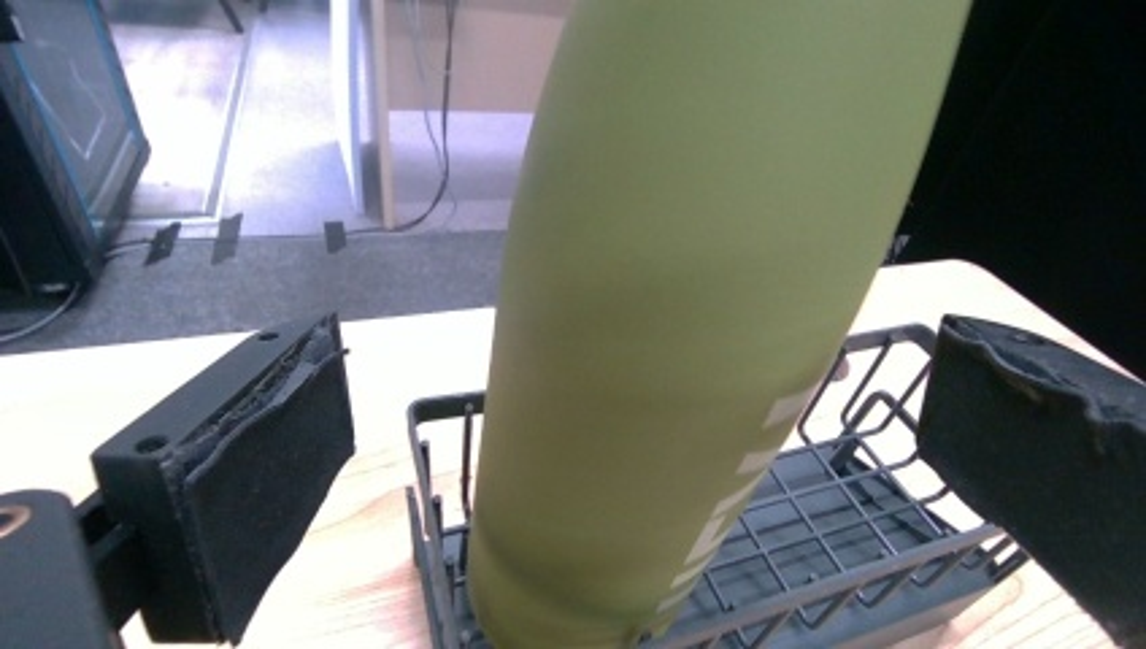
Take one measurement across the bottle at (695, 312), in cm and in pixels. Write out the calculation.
Real size ≈ 6.0 cm
Opposite edges: (506, 252), (833, 356)
Size in pixels = √((833 − 506)² + (356 − 252)²) = 343 px
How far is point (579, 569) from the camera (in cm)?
13.1
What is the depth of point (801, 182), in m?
0.077
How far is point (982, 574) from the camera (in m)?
0.242
